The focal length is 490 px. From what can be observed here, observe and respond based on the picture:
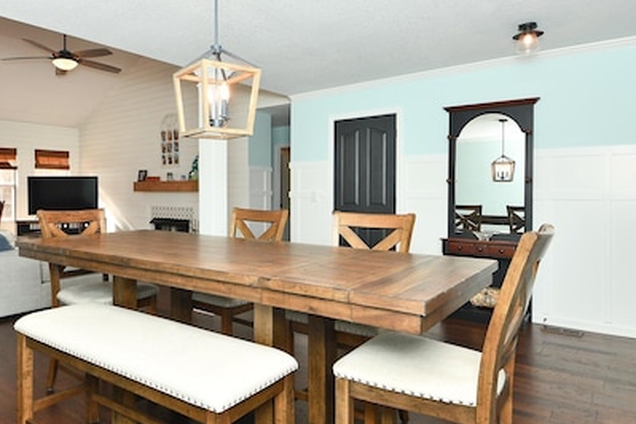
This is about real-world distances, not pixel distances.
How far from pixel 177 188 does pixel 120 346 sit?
5657 millimetres

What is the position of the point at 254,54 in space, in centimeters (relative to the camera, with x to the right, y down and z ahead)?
(-56, -136, 416)

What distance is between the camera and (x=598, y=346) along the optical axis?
3.93 meters

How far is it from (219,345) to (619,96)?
3922 millimetres

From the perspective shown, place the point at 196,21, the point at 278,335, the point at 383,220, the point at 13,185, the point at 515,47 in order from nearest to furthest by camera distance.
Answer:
the point at 278,335 < the point at 383,220 < the point at 196,21 < the point at 515,47 < the point at 13,185

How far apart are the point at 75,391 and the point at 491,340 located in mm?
1829

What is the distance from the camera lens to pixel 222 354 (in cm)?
160

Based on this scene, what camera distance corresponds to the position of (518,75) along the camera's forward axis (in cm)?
458

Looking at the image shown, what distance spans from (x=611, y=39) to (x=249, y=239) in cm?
325

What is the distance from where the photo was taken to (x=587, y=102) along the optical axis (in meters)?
4.33

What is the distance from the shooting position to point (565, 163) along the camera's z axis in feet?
14.5

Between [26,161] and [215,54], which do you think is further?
[26,161]

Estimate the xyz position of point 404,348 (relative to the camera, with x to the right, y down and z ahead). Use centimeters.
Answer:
(28, 47, 178)

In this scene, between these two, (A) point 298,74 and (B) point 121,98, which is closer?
(A) point 298,74

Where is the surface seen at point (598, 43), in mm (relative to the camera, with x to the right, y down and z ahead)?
(2156, -1328, 4203)

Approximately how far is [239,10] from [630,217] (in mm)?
3360

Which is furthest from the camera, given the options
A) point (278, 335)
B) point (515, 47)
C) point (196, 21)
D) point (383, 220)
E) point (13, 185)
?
point (13, 185)

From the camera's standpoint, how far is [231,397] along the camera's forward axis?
4.58 feet

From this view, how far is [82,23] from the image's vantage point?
3.16 m

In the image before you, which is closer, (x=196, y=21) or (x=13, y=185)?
(x=196, y=21)

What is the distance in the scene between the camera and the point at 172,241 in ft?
8.97

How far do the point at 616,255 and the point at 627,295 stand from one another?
0.31m

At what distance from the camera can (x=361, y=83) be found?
5.31 metres
